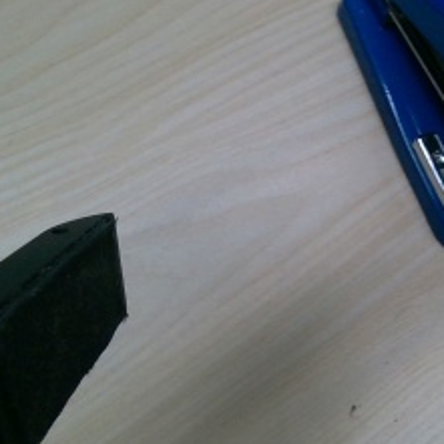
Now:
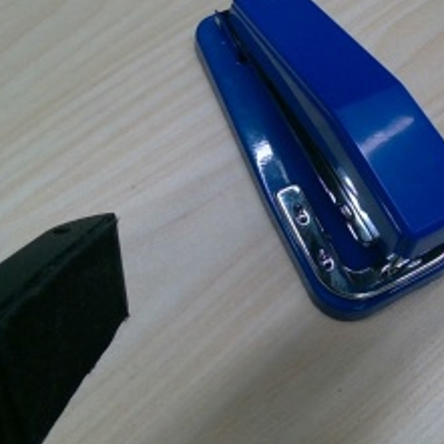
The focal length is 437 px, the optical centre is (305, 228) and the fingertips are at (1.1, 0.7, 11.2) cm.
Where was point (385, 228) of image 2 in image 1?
out of view
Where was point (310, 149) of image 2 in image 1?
out of view
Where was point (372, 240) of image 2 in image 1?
out of view
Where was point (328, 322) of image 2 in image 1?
out of view
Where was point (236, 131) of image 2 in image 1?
[375, 87]
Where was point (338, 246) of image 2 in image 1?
out of view
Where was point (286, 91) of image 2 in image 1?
out of view
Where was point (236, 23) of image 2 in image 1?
out of view
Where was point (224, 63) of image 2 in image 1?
[368, 28]
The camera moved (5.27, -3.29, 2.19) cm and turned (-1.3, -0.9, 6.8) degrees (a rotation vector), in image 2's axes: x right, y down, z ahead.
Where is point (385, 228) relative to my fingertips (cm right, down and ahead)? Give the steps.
In image 1: out of view, so can't triangulate
Depth by eye ≈ 10.9 cm
Right of the camera = (x − centre x) × depth / focal length = (385 − 305) × 10.9 / 437 = 2.0 cm
Down from the camera = (y − centre y) × depth / focal length = (228 − 228) × 10.9 / 437 = 0.0 cm
From the fingertips = (right, down, depth) − fingertips = (2.0, 0.0, 10.9) − (1.1, 0.7, 11.2) = (0.9, -0.7, -0.3) cm
Between the fingers? yes
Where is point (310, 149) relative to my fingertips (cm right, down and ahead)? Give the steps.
In image 1: out of view, so can't triangulate
Depth by eye ≈ 15.0 cm
Right of the camera = (x − centre x) × depth / focal length = (310 − 305) × 15.0 / 437 = 0.2 cm
Down from the camera = (y − centre y) × depth / focal length = (149 − 228) × 15.0 / 437 = -2.7 cm
From the fingertips = (right, down, depth) − fingertips = (0.2, -2.7, 15.0) − (1.1, 0.7, 11.2) = (-0.9, -3.4, 3.8) cm
Between the fingers? no
